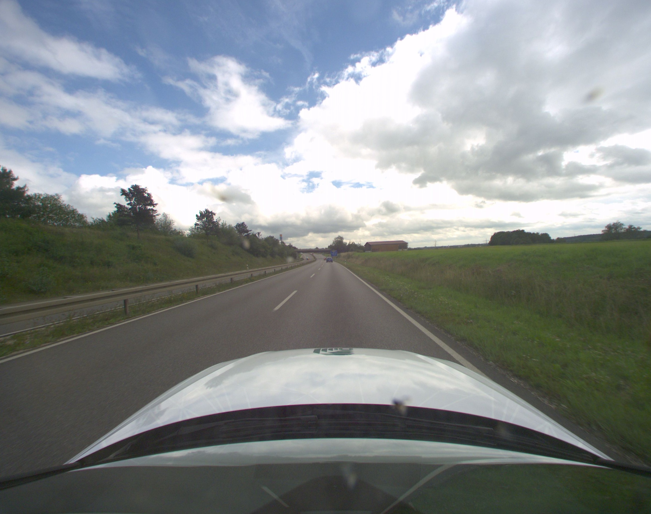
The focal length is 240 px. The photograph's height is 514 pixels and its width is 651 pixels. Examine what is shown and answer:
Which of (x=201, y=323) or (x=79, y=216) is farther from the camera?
(x=79, y=216)

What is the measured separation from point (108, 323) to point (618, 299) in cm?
1242

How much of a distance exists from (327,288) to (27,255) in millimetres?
24285

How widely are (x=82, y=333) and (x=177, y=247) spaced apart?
37.7 m

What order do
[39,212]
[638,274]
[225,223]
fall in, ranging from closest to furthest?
1. [638,274]
2. [39,212]
3. [225,223]

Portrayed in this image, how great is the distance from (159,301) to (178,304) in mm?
1489

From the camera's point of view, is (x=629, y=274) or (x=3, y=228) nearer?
(x=629, y=274)

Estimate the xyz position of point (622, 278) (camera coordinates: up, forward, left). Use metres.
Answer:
(-0.56, 6.11, -7.35)

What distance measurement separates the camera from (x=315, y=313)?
6.69m

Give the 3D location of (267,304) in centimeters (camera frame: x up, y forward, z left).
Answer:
(-162, 822, 211)

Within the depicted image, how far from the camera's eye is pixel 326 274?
838 inches

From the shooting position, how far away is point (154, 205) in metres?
35.8

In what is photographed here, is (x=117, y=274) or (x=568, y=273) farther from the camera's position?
(x=117, y=274)

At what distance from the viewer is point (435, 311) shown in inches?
266

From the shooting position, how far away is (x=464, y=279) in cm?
1132

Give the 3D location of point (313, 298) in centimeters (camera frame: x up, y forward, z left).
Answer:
(-160, 916, 63)

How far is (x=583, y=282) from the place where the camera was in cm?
682

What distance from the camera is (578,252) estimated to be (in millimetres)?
8586

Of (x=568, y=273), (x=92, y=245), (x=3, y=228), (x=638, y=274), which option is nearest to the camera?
(x=638, y=274)

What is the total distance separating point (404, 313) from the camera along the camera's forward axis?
6.45 metres

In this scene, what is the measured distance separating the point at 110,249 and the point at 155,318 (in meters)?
28.6

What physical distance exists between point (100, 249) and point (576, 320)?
34.7 m

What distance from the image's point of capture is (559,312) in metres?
6.14
